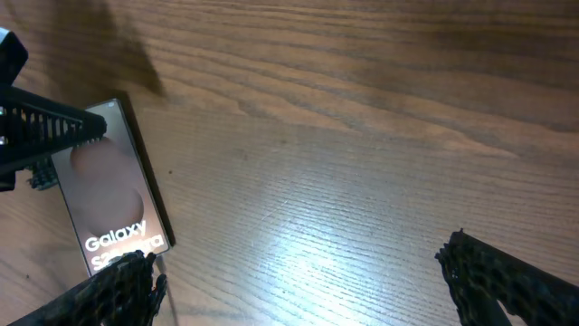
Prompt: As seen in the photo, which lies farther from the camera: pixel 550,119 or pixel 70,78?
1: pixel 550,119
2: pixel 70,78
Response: 2

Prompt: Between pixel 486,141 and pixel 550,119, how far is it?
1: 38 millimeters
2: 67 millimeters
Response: 1

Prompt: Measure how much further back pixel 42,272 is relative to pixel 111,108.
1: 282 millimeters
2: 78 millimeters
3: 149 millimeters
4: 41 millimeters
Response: 2

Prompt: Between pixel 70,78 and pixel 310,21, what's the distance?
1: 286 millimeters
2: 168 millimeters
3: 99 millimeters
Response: 1

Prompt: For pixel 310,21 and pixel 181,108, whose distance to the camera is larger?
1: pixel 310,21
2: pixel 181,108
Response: 2

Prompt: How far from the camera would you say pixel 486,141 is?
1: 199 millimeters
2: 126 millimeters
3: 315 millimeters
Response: 1

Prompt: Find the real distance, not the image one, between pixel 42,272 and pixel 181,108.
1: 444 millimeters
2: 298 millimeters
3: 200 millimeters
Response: 2

